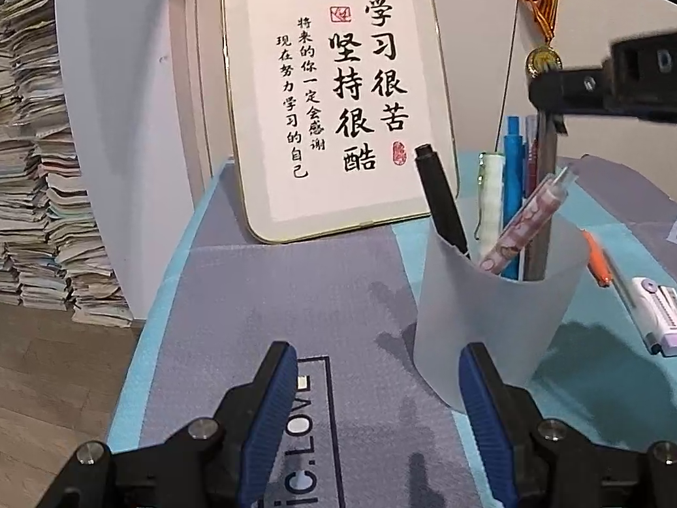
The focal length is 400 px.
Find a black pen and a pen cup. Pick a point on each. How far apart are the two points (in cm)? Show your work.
Black pen: at (433, 179), depth ~ 15.7 cm
Pen cup: at (466, 306), depth ~ 16.5 cm
Offset in the image plane ~ 5.4 cm
Depth offset = 16.5 - 15.7 = 0.8 cm
Distance = sqrt(offset in the image plane**2 + depth offset**2) = sqrt(5.4**2 + 0.8**2) = 5.5 cm
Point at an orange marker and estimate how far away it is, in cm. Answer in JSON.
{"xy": [604, 276], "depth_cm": 29.1}
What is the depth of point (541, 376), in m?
0.220
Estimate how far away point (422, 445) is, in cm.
18.2
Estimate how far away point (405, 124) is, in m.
0.334
